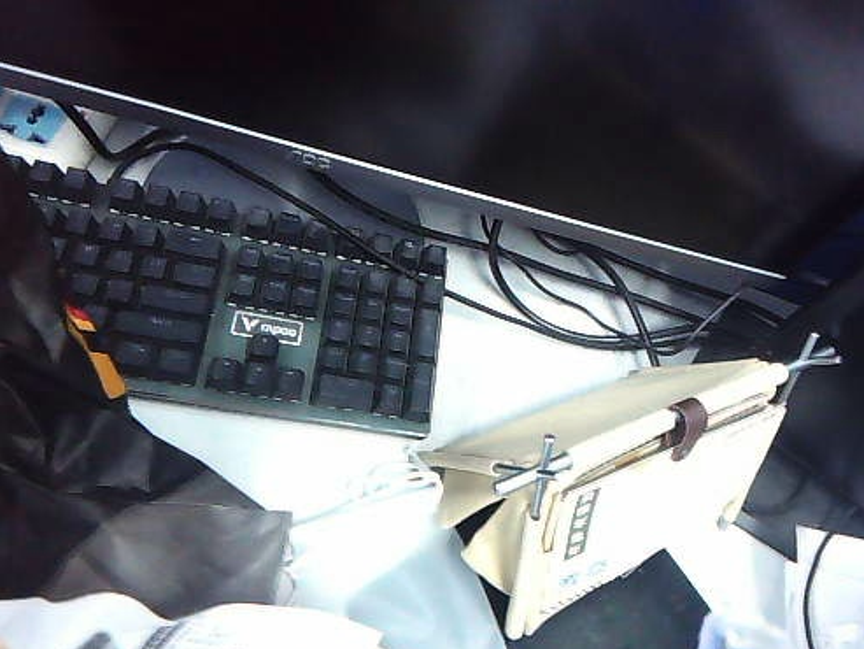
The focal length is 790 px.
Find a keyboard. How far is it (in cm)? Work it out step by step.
Location: (219, 307)
Endpoints: (201, 403), (239, 210)
Span in pixels = √((239 - 201)² + (403 - 210)²) = 197 px
Real span ≈ 13.2 cm
Distance = focal length · real span / span in pixels = 790 · 13.2 / 197 = 52.9 cm
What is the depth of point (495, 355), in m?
0.592
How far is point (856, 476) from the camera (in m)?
0.582
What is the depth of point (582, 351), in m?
0.619
